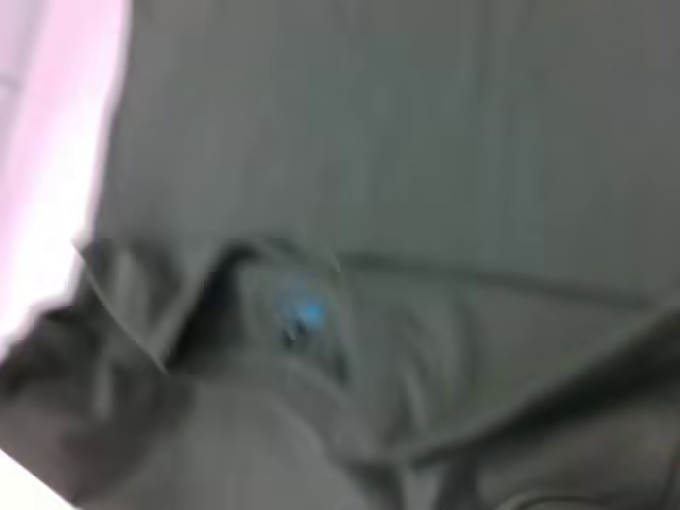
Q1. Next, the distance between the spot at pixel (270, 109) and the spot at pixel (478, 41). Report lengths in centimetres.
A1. 14.6 cm

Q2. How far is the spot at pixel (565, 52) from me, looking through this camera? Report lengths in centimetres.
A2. 26.9 cm

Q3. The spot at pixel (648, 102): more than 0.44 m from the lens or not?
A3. no

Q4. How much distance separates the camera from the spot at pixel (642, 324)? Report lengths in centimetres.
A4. 22.3 cm

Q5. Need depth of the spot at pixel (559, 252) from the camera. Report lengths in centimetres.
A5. 25.1 cm

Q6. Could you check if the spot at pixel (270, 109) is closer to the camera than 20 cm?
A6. no

